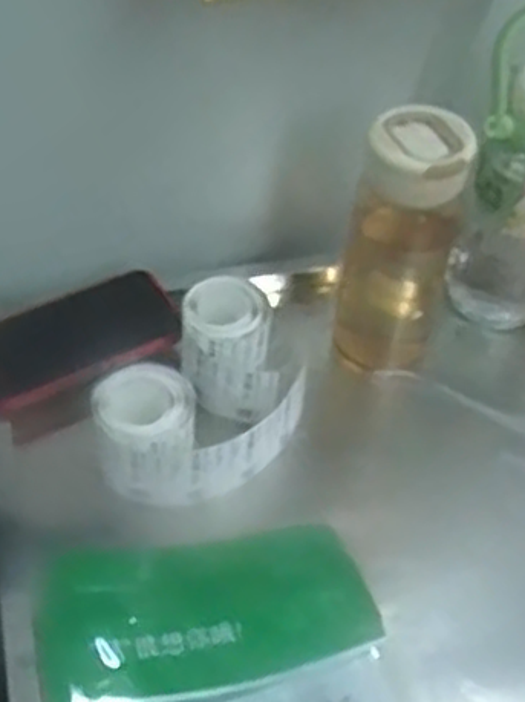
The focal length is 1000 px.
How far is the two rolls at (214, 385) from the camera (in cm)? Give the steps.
Opposite edges: (273, 312), (104, 482)
Physical span ≈ 17.3 cm
Span in the image = √((273 - 104)² + (482 - 312)²) = 240 px
Depth = focal length · physical span / span in the image = 1000 · 17.3 / 240 = 72.1 cm
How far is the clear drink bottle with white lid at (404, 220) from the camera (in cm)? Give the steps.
Opposite edges: (430, 106), (375, 370)
Physical span ≈ 19.8 cm
Span in the image = √((430 - 375)² + (370 - 106)²) = 270 px
Depth = focal length · physical span / span in the image = 1000 · 19.8 / 270 = 73.3 cm
